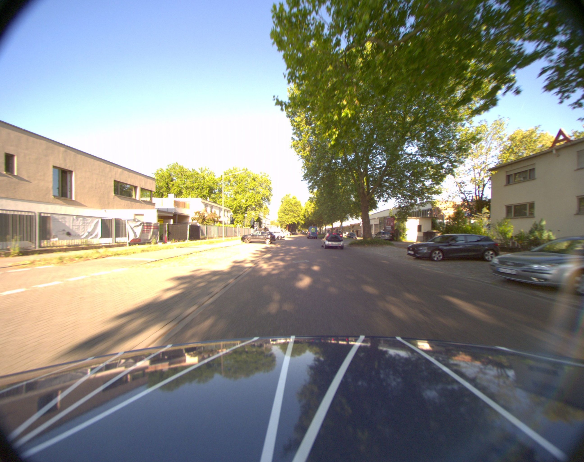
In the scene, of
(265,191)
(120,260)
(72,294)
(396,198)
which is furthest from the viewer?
(265,191)

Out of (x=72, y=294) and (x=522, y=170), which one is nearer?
(x=72, y=294)

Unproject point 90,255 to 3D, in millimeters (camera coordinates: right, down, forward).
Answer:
(-10321, 1141, 10456)

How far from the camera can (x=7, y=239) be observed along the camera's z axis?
9.13 meters

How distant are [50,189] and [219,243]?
13132 millimetres

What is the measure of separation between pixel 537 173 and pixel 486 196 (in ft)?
26.8

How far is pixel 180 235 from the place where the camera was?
22.3 meters

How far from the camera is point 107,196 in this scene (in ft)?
62.9

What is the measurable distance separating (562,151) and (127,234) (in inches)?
1317

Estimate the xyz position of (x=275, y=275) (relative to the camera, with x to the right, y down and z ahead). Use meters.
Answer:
(-0.69, 1.62, 7.89)

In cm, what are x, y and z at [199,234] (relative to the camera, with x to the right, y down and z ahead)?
(-1218, 20, 2655)

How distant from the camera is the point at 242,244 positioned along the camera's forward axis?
937 inches

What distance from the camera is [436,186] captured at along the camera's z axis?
23.0m

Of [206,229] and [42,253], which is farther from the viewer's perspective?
[206,229]

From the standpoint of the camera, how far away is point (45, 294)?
5.06 metres

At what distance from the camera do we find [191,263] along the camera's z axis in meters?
9.97

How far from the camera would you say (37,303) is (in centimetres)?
445

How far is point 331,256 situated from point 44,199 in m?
20.2

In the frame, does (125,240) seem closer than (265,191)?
Yes

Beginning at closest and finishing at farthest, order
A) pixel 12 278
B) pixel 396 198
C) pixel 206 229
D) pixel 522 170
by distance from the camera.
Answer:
1. pixel 12 278
2. pixel 522 170
3. pixel 396 198
4. pixel 206 229

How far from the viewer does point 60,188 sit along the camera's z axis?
15.5 m

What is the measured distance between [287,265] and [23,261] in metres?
11.5

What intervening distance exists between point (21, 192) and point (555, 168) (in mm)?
38037
